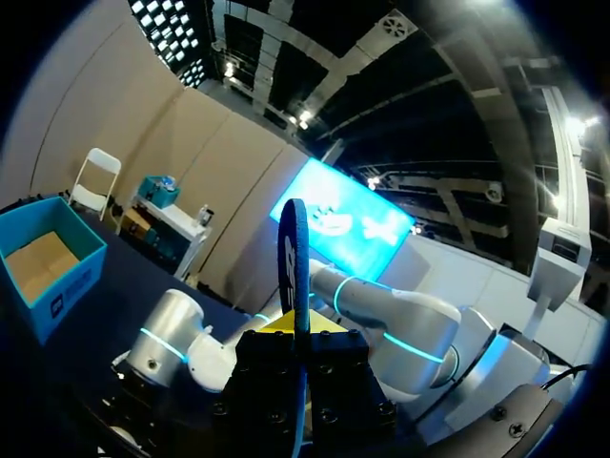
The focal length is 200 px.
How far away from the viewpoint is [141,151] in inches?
66.47

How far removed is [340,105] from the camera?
16.554 ft

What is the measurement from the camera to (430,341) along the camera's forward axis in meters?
0.22

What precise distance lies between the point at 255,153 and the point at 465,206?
632.5 centimetres

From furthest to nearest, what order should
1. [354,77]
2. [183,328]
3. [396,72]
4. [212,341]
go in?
[354,77]
[396,72]
[212,341]
[183,328]

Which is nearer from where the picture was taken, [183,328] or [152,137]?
[183,328]

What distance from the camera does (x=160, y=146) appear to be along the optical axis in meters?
1.74

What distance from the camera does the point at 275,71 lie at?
470.7 cm

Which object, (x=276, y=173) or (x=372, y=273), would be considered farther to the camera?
(x=276, y=173)

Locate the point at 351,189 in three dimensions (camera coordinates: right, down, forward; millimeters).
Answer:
(379, -351, 1539)

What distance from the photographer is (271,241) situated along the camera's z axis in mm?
2013

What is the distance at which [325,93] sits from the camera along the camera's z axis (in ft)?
15.69

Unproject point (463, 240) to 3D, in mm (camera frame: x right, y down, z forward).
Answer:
(5878, 259, 5674)

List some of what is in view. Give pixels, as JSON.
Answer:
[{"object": "insole", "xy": [296, 277]}]

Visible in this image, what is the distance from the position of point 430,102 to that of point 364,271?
4516mm

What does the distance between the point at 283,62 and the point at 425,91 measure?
3.93m

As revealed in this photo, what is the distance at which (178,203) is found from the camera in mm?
1852

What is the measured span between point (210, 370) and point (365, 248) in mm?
1355
